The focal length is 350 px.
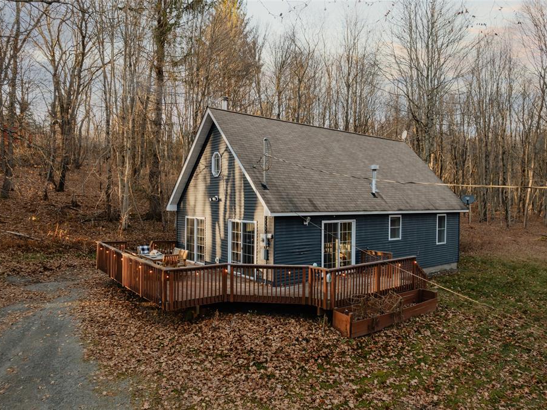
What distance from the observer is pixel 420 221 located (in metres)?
16.4

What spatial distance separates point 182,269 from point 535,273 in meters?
16.8

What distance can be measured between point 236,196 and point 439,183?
39.7 feet

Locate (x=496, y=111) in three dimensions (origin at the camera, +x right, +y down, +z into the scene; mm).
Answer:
(22776, -9551, 36259)

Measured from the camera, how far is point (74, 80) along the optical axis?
24.4 meters

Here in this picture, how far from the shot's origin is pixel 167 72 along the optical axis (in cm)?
2154

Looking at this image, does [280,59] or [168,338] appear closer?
[168,338]

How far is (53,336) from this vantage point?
888cm

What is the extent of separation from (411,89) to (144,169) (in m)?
26.6

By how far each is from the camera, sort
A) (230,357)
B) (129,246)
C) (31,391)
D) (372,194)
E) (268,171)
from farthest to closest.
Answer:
(129,246) → (372,194) → (268,171) → (230,357) → (31,391)

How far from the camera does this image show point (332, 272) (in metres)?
9.60

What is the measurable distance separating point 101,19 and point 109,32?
2.75 feet

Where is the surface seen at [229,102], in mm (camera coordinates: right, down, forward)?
(-3250, -7596, 26183)

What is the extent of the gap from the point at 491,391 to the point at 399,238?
8223mm

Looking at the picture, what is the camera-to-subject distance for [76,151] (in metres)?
31.2

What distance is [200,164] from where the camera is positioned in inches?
593

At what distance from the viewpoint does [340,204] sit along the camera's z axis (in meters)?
13.1

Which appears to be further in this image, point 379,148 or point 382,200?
point 379,148

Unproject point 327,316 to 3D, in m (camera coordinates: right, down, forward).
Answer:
(1.52, 3.17, 10.06)

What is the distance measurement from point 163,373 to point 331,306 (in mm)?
4450

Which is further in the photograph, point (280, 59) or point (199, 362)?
point (280, 59)

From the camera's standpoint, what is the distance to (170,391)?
7.02 meters

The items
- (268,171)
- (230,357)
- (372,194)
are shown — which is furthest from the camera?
(372,194)
